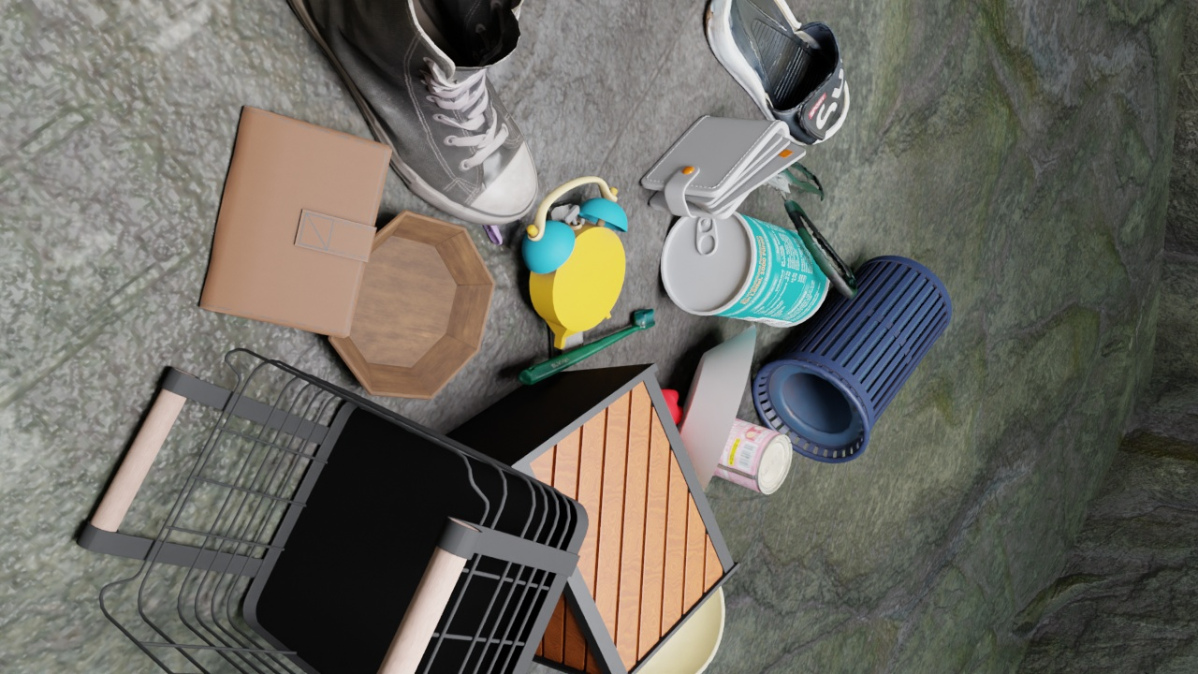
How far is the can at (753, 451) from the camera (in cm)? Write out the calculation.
Edges: (725, 446), (789, 470)
Physical size ~ 7.3 cm
Size in pixels = sqrt((789 - 725)**2 + (470 - 446)**2) = 68 px
Focal length ~ 860 px
Distance from the camera = focal length * physical size / size in pixels = 860 * 7.3 / 68 = 92.3 cm
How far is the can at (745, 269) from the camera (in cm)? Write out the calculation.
Edges: (660, 257), (830, 281)
Physical size ~ 16.3 cm
Size in pixels = sqrt((830 - 660)**2 + (281 - 257)**2) = 172 px
Distance from the camera = focal length * physical size / size in pixels = 860 * 16.3 / 172 = 81.5 cm
